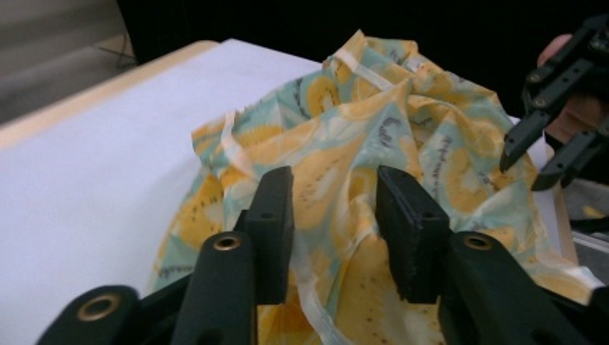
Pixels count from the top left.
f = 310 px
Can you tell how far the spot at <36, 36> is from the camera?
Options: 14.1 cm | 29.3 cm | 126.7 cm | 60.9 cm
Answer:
126.7 cm
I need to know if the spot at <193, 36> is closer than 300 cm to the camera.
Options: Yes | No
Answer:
Yes
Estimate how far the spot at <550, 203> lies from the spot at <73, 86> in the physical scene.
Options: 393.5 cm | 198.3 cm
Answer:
198.3 cm
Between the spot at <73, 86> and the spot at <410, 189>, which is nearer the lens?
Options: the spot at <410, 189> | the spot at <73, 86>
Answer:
the spot at <410, 189>
